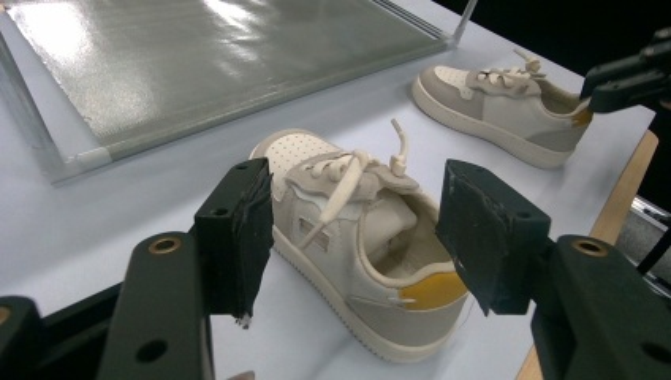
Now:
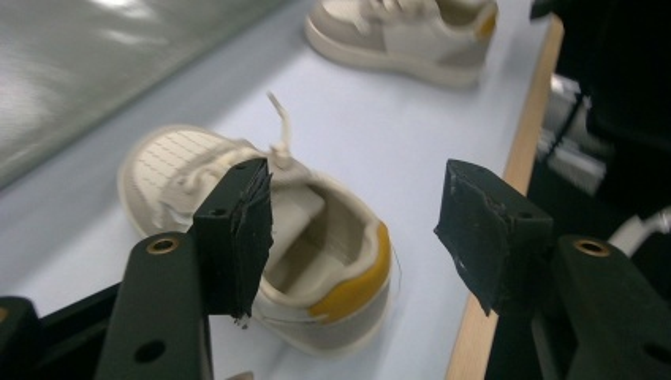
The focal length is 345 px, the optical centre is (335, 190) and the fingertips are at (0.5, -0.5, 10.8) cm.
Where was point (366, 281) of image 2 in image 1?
[455, 280]
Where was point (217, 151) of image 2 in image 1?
[339, 153]
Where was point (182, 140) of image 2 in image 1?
[307, 141]
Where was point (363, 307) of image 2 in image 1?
[444, 307]
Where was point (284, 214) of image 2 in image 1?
[383, 217]
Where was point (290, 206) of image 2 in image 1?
[389, 212]
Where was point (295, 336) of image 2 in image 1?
[371, 321]
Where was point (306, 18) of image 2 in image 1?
[416, 77]
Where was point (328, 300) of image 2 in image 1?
[419, 285]
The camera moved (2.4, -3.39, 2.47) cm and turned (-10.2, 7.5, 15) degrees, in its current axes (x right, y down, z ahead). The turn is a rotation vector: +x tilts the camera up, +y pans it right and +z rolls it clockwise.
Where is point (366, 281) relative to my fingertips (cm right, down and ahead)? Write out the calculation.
Same point in image 1: (455, 280)
Lens distortion: small
Without the rotation = (455, 280) rotated by (10.2, -7.5, -15) degrees = (415, 189)
Parallax in y = 189 − 281 = -92 px
Pixels from centre = 189 − 190 = -1 px
Depth = (focal length × move down − pixels from centre × move ahead) ÷ parallax = (345 × (-3.39) − (-1) × 2.47) ÷ (-92) = (-1169.55 − (-2.47)) ÷ (-92) = -1167.08 ÷ (-92) = 12.7 cm
Right of the camera = (x − centre x) × depth ÷ focal length = (366 − 335) × 12.7 ÷ 345 = 1.1 cm
Down from the camera = (y − centre y) × depth ÷ focal length = (281 − 190) × 12.7 ÷ 345 = 3.3 cm
From the fingertips = (right, down, depth) − fingertips = (1.1, 3.3, 12.7) − (0.5, -0.5, 10.8) = (0.6, 3.8, 1.9) cm
Between the fingers? no
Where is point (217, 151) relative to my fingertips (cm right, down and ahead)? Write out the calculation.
Same point in image 1: (339, 153)
Lens distortion: small
Without the rotation = (339, 153) rotated by (10.2, -7.5, -15) degrees = (275, 95)
Parallax in x = 275 − 217 = 58 px
Pixels from centre = 275 − 335 = -60 px
Depth = (focal length × move right − pixels from centre × move ahead) ÷ parallax = (345 × 2.4 − (-60) × 2.47) ÷ 58 = (828 − (-148.2)) ÷ 58 = 976.2 ÷ 58 = 16.8 cm
Right of the camera = (x − centre x) × depth ÷ focal length = (217 − 335) × 16.8 ÷ 345 = -5.7 cm
Down from the camera = (y − centre y) × depth ÷ focal length = (151 − 190) × 16.8 ÷ 345 = -1.9 cm
From the fingertips = (right, down, depth) − fingertips = (-5.7, -1.9, 16.8) − (0.5, -0.5, 10.8) = (-6.2, -1.4, 6.0) cm
Between the fingers? no
